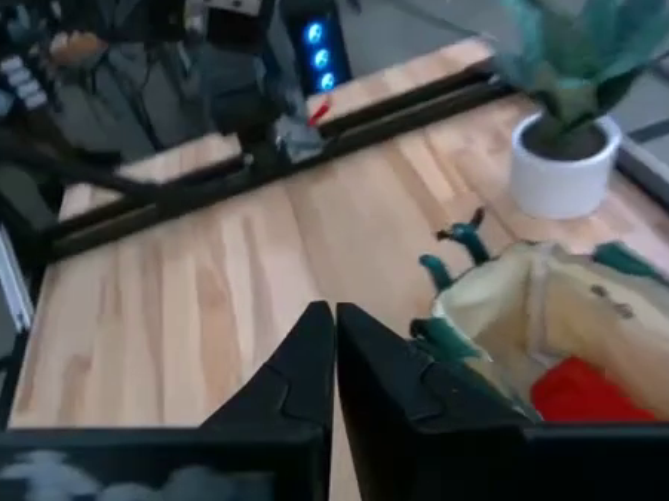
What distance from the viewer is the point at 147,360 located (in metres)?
0.52

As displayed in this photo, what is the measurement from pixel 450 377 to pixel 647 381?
32.4 centimetres

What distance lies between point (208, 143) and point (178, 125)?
1.47 metres

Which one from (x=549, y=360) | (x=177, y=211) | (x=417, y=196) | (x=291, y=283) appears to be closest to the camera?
(x=549, y=360)

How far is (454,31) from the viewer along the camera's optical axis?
8.481ft

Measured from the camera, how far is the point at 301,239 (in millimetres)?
589

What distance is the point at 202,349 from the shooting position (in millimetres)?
512

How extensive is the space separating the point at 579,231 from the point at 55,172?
0.60 m

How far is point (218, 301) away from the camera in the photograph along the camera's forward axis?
1.807 feet

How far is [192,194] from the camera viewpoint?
2.173 ft

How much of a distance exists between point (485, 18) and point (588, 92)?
2530 mm

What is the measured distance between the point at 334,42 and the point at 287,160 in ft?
5.56

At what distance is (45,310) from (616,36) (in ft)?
2.29

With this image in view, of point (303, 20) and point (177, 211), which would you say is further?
point (303, 20)

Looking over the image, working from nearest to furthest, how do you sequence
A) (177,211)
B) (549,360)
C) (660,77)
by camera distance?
1. (549,360)
2. (177,211)
3. (660,77)

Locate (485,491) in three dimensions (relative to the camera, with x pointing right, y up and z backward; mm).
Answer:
(14, -22, -46)

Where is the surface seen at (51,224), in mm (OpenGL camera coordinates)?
(-427, 39, -691)

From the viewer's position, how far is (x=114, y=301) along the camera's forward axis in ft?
1.93

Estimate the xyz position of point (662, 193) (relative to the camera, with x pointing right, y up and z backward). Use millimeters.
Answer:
(321, 56, -498)

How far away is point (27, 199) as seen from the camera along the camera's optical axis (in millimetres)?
647

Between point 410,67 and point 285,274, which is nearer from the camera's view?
point 285,274

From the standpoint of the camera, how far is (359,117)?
70.7 cm

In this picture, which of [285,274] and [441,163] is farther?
[441,163]
